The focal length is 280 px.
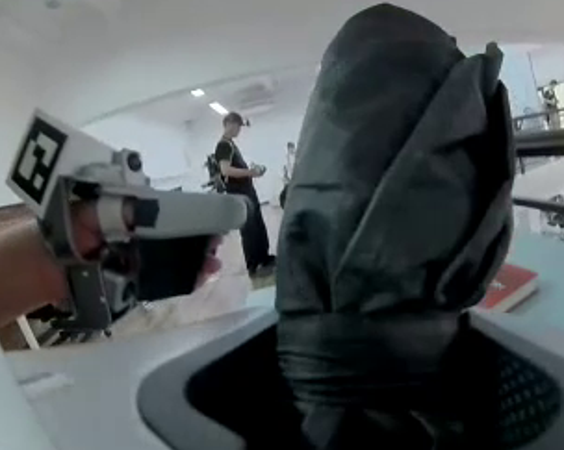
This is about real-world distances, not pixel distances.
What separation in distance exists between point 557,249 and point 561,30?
511.9 cm

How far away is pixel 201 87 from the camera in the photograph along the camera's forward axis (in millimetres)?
2915

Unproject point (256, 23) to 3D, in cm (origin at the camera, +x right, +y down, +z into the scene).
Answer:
(-40.8, -216.6, 267.0)

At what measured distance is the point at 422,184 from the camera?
0.254 feet

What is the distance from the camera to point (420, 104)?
7.9 centimetres

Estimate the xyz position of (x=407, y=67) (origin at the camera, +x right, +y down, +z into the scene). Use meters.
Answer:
(0.041, -0.055, 0.080)

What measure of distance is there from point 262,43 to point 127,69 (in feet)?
5.178

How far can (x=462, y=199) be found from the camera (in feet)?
0.254

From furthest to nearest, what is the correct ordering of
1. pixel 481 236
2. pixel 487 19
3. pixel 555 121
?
pixel 555 121 → pixel 487 19 → pixel 481 236

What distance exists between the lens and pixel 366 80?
0.086m

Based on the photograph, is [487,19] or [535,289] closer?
[535,289]

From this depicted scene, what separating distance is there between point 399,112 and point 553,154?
0.800 meters

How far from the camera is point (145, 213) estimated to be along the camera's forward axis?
19.8 cm

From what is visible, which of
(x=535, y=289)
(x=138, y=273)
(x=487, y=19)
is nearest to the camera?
(x=138, y=273)

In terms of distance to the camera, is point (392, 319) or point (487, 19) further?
point (487, 19)

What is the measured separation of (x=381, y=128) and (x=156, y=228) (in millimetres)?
168

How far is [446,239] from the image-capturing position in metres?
0.079

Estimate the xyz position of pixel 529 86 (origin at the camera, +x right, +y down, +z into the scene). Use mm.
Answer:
(4401, -2476, 3319)

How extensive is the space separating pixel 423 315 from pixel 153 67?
11.829 feet

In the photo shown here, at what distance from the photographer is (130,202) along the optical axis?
0.660 ft

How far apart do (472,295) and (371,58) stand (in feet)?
0.305

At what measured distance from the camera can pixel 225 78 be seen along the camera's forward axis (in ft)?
9.354

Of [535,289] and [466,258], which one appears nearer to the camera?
[466,258]
